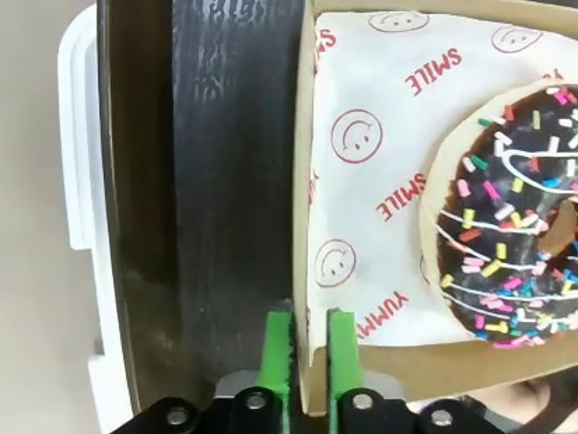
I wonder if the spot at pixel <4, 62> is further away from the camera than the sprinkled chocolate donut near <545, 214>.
Yes
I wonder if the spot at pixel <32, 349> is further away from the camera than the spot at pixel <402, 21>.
Yes
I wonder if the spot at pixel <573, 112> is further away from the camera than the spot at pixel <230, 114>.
No
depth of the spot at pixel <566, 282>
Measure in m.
Around 0.148m.
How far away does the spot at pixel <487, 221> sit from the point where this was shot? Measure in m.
Roughly 0.136m.
